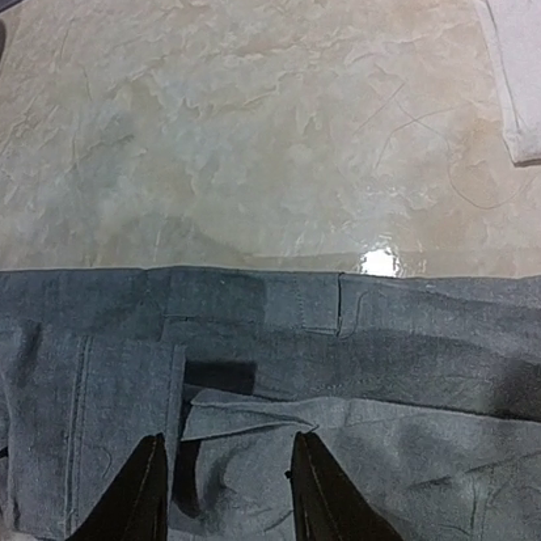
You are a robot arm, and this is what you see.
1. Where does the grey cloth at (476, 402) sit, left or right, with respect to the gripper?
Right.
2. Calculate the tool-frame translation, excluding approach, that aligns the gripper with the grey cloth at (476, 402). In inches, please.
Right: 4.9 in; down: 2.8 in.
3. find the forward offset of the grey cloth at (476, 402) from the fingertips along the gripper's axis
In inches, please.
2.7 in.
